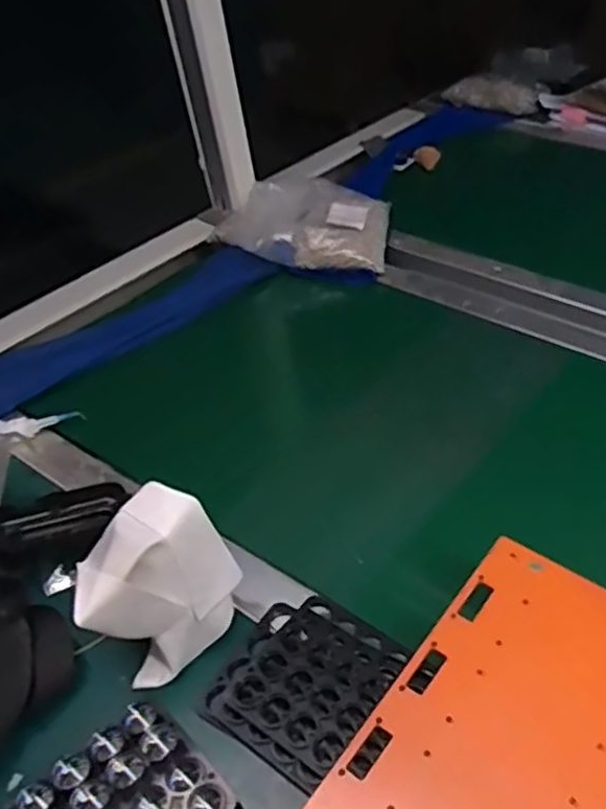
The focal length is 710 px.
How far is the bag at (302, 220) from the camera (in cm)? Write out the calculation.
Edge pixels: (214, 227), (386, 247)
True size ≈ 23.8 cm
Size in pixels = √((386 - 214)² + (247 - 227)²) = 173 px
Distance from the camera = focal length × true size / size in pixels = 710 × 23.8 / 173 = 97.7 cm
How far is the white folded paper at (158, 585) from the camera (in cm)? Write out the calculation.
Edge pixels: (77, 627), (205, 510)
True size ≈ 12.1 cm
Size in pixels = √((205 - 77)² + (627 - 510)²) = 173 px
Distance from the camera = focal length × true size / size in pixels = 710 × 12.1 / 173 = 49.7 cm
